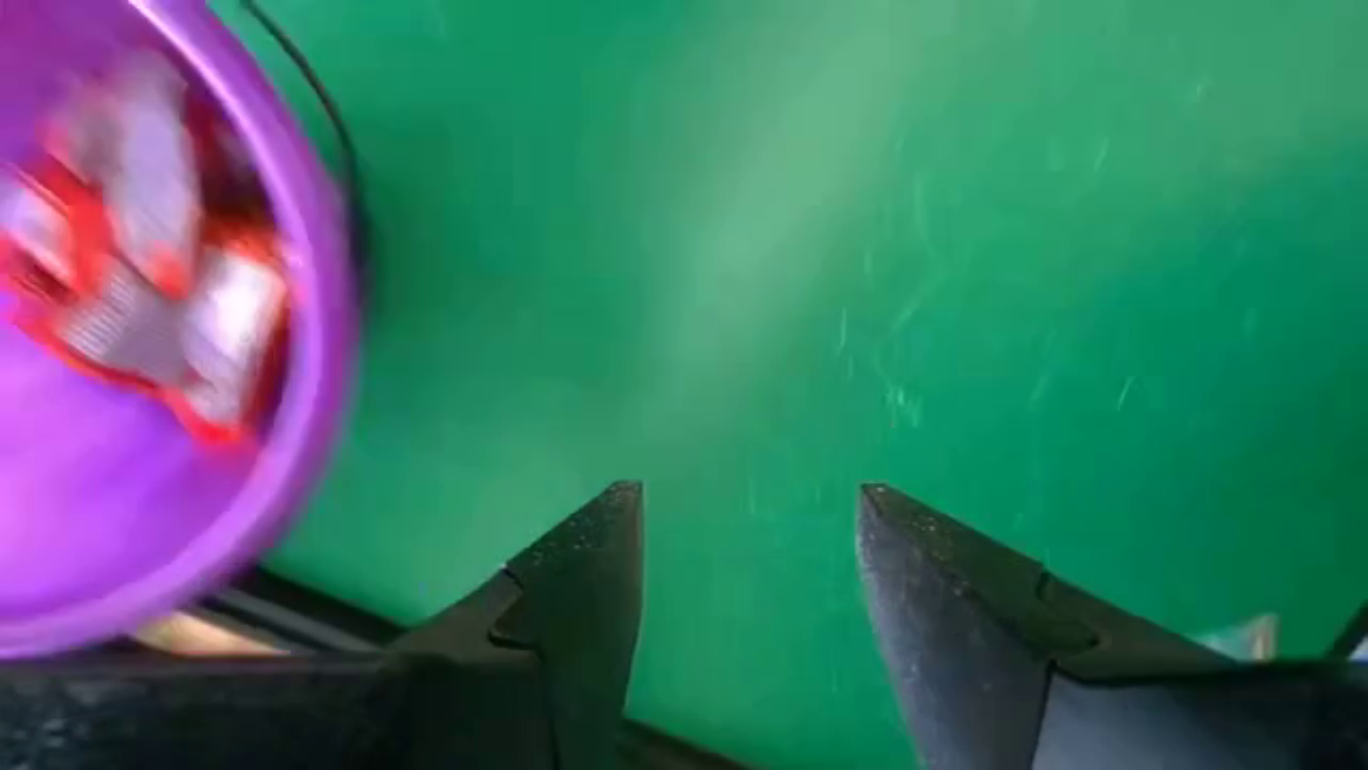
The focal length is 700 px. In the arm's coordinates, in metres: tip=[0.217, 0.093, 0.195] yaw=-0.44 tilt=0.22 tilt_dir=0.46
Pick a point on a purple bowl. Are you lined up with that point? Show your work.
Purple bowl: pixel (140, 512)
Going straight down, the gripper lands at: (653, 357)
Offset right in the image ≈ -0.162 m
Offset up in the image ≈ -0.032 m
Image right, in the arm's axes = (cos(yaw), sin(yaw)) = (cos(-0.44), sin(-0.44)) = (0.905, -0.426)
Image up, in the arm's axes = (-sin(yaw), cos(yaw)) = (0.426, 0.905)
Move = offset right × image right + offset up × image up = -0.162 × (0.905, -0.426) + (-0.032) × (0.426, 0.905) = (-0.160, 0.040) m
Goal = tip + move = (0.217, 0.093) + (-0.160, 0.040) = (0.057, 0.133) m
Length of the move = √((-0.160)² + 0.040²) = 0.165 m
Lined up (within 0.02 m)? 0.165 ≥ 0.02, so no
